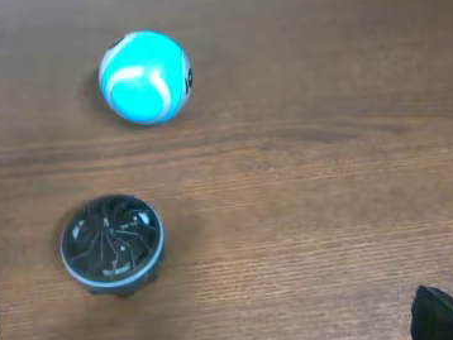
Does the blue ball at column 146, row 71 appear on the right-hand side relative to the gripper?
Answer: no
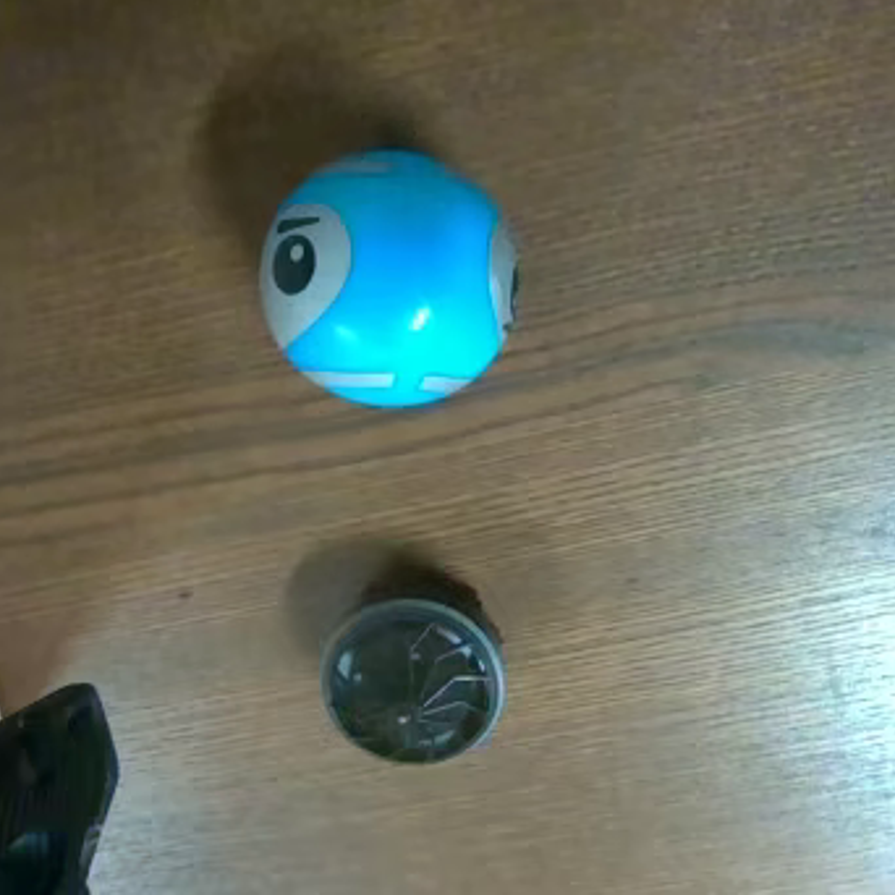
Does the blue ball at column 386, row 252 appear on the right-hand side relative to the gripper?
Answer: no
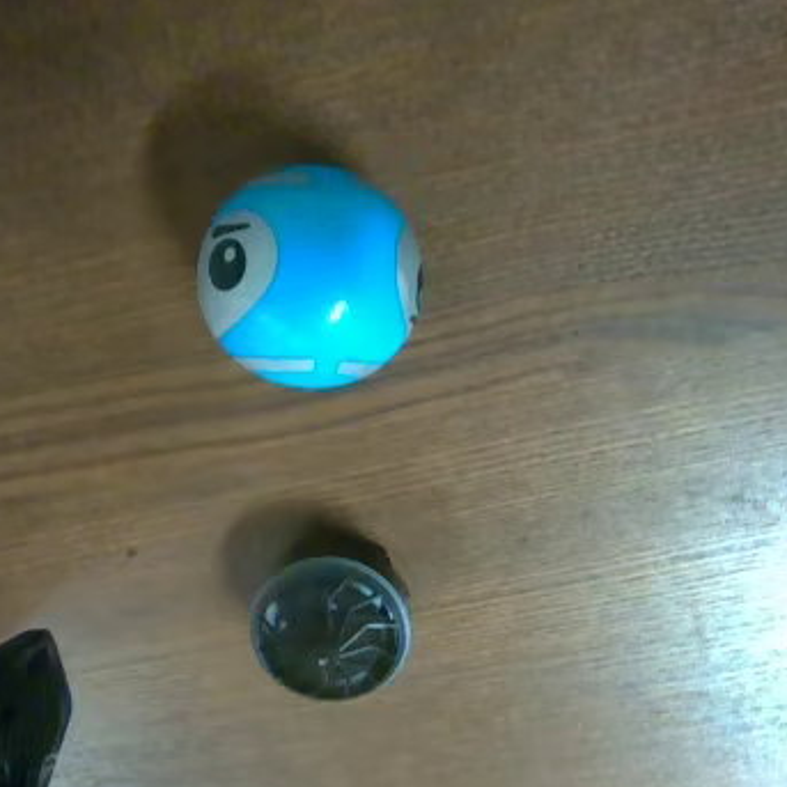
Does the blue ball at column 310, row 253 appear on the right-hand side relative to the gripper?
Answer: no
